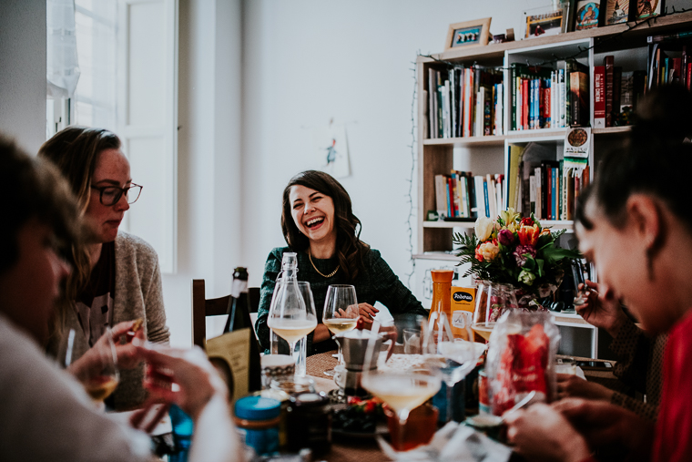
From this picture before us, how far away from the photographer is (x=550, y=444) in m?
0.79

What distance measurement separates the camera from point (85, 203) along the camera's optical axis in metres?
1.43

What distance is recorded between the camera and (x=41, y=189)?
606 millimetres

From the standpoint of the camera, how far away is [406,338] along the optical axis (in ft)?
3.62

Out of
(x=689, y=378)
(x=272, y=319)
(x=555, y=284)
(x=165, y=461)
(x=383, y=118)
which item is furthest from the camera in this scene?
(x=383, y=118)

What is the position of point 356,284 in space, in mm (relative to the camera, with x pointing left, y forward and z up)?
(-46, 2248, -238)

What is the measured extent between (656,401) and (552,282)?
1.37 feet

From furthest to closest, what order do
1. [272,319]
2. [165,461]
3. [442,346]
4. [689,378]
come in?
1. [272,319]
2. [442,346]
3. [165,461]
4. [689,378]

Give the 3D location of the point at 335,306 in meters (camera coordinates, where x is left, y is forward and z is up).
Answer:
(0.03, 1.37, -0.20)

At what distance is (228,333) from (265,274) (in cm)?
131

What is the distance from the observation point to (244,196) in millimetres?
3861

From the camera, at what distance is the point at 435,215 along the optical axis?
9.82 ft

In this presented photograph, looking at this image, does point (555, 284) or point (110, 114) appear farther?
point (110, 114)

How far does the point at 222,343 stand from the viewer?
911mm

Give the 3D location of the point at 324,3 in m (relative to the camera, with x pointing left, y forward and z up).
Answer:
(0.15, 3.57, 1.60)

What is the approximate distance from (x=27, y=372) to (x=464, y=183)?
2674 millimetres

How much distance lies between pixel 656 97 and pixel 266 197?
3.17 m

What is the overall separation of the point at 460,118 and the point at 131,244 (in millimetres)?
1950

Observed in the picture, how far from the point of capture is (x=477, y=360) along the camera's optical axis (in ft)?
4.09

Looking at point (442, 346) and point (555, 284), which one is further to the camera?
point (555, 284)

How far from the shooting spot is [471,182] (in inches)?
117

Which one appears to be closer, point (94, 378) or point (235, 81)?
point (94, 378)

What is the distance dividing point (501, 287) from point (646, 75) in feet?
5.65
